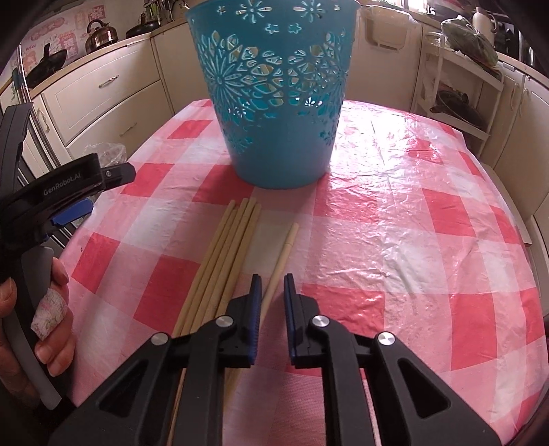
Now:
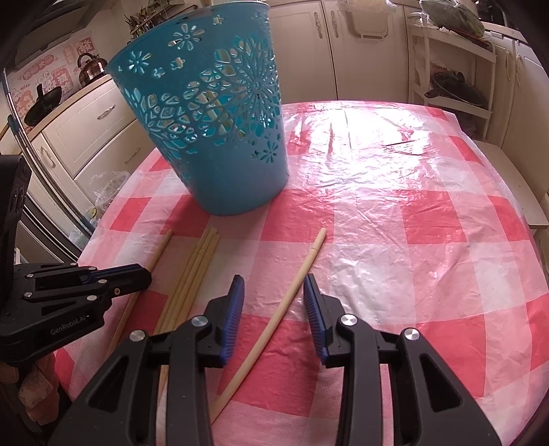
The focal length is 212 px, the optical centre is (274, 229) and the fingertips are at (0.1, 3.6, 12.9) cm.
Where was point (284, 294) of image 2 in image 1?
[345, 266]
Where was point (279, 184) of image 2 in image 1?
[326, 167]
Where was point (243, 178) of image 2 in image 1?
[306, 153]
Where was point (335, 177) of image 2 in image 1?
[372, 170]
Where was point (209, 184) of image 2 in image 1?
[270, 153]
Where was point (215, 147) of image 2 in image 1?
[295, 117]
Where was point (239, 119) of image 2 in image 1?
[324, 98]
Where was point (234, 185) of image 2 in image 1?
[295, 159]
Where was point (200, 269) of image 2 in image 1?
[244, 238]
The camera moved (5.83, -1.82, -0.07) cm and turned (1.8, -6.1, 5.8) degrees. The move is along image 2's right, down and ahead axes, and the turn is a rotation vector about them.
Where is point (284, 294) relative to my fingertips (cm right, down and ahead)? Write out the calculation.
Same point in image 1: (345, 266)
Lens distortion: small
Without the rotation = (345, 266) rotated by (-1.8, 6.1, -5.8) degrees = (376, 266)
Disparity in x = 376 - 284 = 92 px
Pixels from centre = 376 - 274 = 102 px
Depth = (focal length * move right - pixels from centre * move ahead) / disparity = (212 * 5.83 - 102 * (-0.07)) / 92 = (1235.96 - (-7.14)) / 92 = 1243.1 / 92 = 13.5 cm
Right of the camera = (x - centre x) * depth / focal length = (284 - 274) * 13.5 / 212 = 0.6 cm
Down from the camera = (y - centre y) * depth / focal length = (294 - 229) * 13.5 / 212 = 4.1 cm
Offset = (right, down, depth) - fingertips = (0.6, 4.1, 13.5) - (0.1, 3.6, 12.9) = (0.5, 0.5, 0.6) cm
Between the fingers? yes
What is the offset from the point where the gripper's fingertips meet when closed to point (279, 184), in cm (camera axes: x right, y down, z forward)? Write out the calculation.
Same point in image 1: (326, 167)
Lens distortion: small
Without the rotation = (326, 167) rotated by (-1.8, 6.1, -5.8) degrees = (344, 166)
Disparity in x = 344 - 279 = 65 px
Pixels from centre = 344 - 274 = 70 px
Depth = (focal length * move right - pixels from centre * move ahead) / disparity = (212 * 5.83 - 70 * (-0.07)) / 65 = (1235.96 - (-4.9)) / 65 = 1240.86 / 65 = 19.1 cm
Right of the camera = (x - centre x) * depth / focal length = (279 - 274) * 19.1 / 212 = 0.5 cm
Down from the camera = (y - centre y) * depth / focal length = (184 - 229) * 19.1 / 212 = -4.1 cm
Offset = (right, down, depth) - fingertips = (0.5, -4.1, 19.1) - (0.1, 3.6, 12.9) = (0.4, -7.7, 6.2) cm
Between the fingers? no
